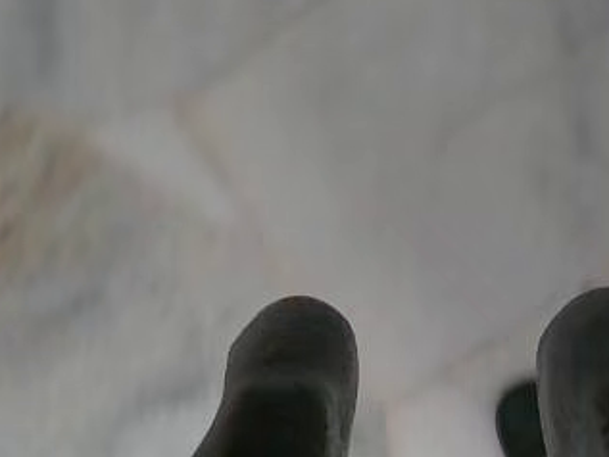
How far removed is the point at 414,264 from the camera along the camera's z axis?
1.913 feet

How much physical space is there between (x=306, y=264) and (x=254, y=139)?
0.336 ft

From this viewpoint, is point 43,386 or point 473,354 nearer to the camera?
point 473,354

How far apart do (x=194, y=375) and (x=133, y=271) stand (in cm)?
9.4

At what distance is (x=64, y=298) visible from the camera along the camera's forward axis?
2.078 feet

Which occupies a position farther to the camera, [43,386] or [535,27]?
[43,386]

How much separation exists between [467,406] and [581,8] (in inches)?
11.99

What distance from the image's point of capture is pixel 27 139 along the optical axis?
641mm

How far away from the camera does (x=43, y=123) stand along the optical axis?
0.64 meters

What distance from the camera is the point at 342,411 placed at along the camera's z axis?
88mm

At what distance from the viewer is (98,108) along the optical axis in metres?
0.63

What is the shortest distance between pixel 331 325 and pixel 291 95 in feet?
1.71

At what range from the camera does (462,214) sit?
0.58 meters

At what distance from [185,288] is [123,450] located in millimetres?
138

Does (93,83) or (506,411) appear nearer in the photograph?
(506,411)

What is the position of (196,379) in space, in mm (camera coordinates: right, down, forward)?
(-83, 118, 612)

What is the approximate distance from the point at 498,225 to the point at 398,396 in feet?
0.49

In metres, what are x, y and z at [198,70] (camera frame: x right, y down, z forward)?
(-0.079, -0.119, 0.618)

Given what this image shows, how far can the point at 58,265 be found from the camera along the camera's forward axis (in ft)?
2.08

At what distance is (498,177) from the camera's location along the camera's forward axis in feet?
1.88

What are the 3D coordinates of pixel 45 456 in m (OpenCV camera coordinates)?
(-0.206, 0.183, 0.633)
